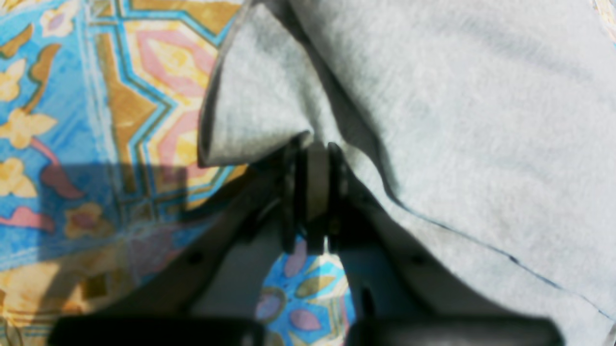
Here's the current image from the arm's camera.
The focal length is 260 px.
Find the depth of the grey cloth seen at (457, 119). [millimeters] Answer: 151 millimeters
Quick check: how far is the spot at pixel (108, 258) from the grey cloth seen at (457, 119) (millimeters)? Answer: 177 millimeters
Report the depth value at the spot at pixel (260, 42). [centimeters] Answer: 10.9 centimeters
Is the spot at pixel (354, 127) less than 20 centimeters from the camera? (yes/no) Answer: yes
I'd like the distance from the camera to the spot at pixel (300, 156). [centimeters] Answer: 10.3 centimeters
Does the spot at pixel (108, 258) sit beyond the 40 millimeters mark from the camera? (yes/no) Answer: yes
